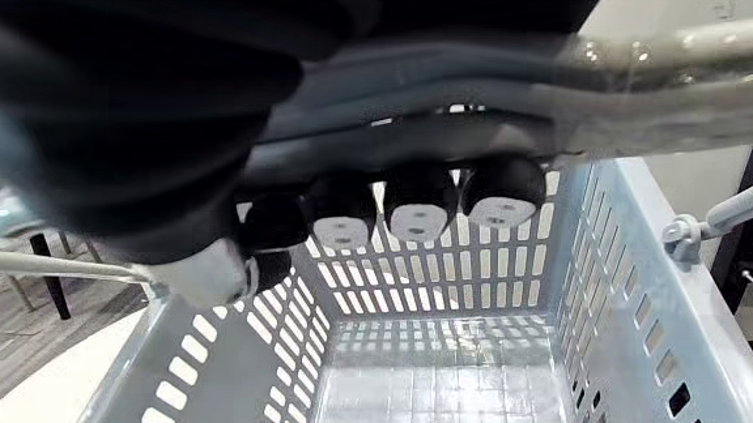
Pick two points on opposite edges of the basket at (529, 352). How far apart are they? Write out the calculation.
Physical span ≈ 22.3 cm
Edge pixels: (122, 352), (749, 352)
Span in pixels = 749 - 122 = 627 px
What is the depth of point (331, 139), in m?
0.083
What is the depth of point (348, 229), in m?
0.088
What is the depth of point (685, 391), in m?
0.121
